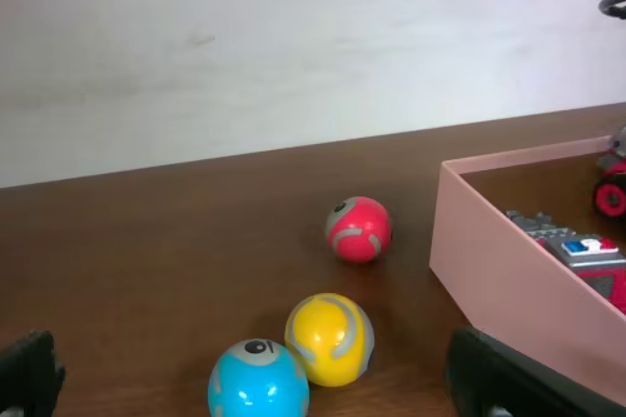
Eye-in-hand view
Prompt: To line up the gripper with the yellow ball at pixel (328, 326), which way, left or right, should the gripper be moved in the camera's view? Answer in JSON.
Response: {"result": "right"}

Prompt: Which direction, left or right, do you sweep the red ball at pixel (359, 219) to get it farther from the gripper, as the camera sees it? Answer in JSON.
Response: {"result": "right"}

